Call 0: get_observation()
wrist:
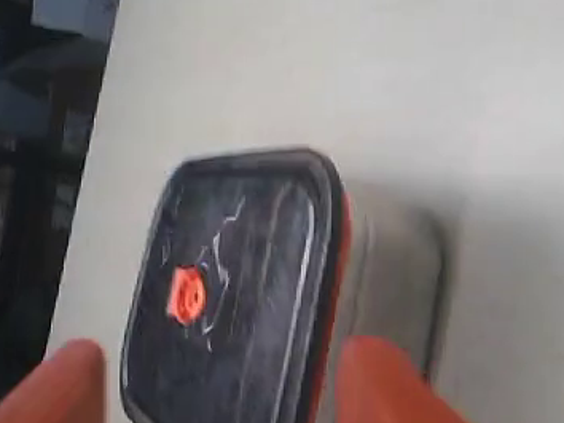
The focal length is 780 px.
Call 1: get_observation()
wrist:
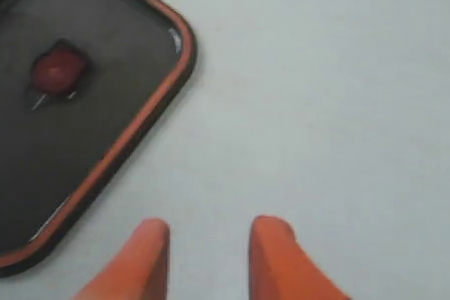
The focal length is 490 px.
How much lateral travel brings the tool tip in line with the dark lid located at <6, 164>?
13.4 centimeters left
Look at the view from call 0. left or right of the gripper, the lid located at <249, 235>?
Right
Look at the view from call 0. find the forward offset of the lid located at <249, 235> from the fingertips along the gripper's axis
23.8 centimeters
